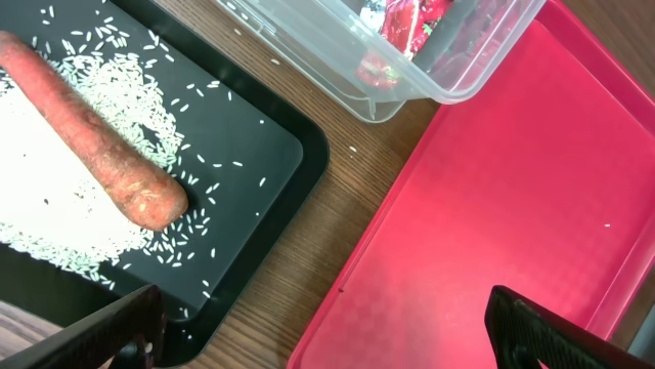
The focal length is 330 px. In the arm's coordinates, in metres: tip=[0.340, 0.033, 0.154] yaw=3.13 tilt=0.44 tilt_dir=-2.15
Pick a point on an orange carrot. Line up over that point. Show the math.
Orange carrot: pixel (102, 154)
Where the gripper would land: (276, 215)
Gap right in the picture ≈ -0.104 m
Gap up in the picture ≈ 0.043 m
Picture right, in the arm's axes = (cos(yaw), sin(yaw)) = (cos(3.13), sin(3.13)) = (-1.000, 0.012)
Picture up, in the arm's axes = (-sin(yaw), cos(yaw)) = (-0.012, -1.000)
Move = gap right × picture right + gap up × picture up = -0.104 × (-1.000, 0.012) + 0.043 × (-0.012, -1.000) = (0.103, -0.044) m
New position = tip + move = (0.340, 0.033) + (0.103, -0.044) = (0.443, -0.011) m
Distance to move = √(0.103² + (-0.044)²) = 0.112 m
Lined up already (within 0.02 m)? 0.112 ≥ 0.02, so no
